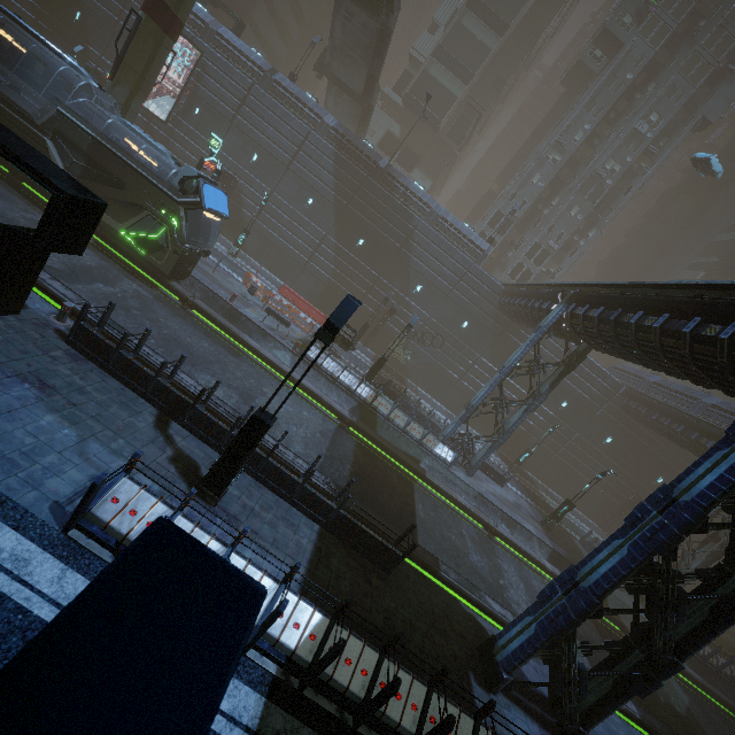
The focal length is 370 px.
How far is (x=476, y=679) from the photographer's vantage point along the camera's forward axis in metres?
9.34

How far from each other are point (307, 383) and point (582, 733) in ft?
51.0

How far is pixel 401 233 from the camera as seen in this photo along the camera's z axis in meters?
32.5

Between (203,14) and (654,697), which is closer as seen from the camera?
(654,697)

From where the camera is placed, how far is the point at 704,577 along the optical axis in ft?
29.3

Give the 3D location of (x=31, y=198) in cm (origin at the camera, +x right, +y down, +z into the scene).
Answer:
(-1617, -815, 1769)

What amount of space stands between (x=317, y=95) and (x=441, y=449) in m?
86.9

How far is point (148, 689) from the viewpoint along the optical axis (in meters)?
0.66

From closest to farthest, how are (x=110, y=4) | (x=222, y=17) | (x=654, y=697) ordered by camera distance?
(x=654, y=697) < (x=110, y=4) < (x=222, y=17)

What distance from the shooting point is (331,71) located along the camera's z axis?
33188 mm

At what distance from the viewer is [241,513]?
880cm

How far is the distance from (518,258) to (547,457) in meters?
24.1

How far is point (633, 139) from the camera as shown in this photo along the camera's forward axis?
41.7m

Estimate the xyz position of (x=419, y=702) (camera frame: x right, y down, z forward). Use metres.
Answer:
(1.01, 6.44, 7.07)

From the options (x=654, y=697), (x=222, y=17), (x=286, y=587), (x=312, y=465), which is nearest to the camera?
(x=286, y=587)

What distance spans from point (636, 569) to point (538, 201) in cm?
4691

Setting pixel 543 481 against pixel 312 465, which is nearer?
pixel 312 465

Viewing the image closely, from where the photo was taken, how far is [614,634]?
2038 cm

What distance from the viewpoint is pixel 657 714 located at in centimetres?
1617

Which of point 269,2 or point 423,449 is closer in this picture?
point 423,449

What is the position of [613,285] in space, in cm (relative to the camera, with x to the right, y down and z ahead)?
(1074, -358, 1602)

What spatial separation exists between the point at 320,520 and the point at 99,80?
3892 centimetres

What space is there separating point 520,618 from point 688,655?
364cm
